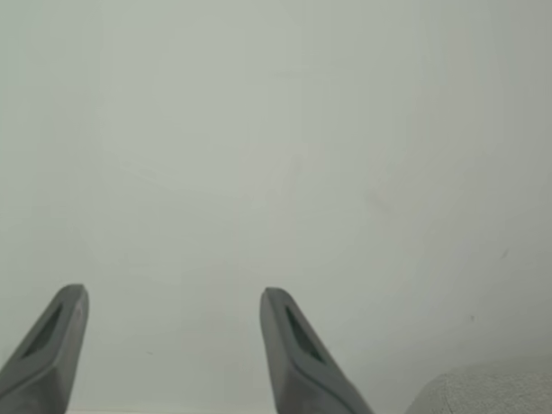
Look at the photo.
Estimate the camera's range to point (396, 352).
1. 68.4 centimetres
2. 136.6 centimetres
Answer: 1
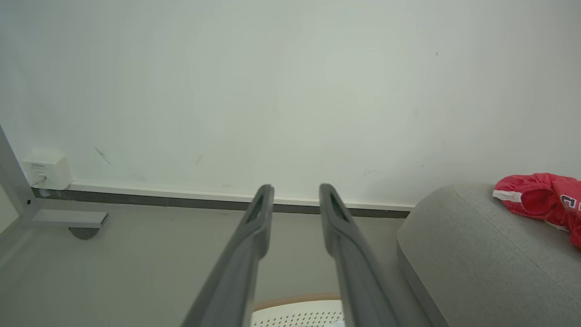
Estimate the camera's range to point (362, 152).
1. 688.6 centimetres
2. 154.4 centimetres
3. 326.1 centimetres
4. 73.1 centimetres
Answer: 4
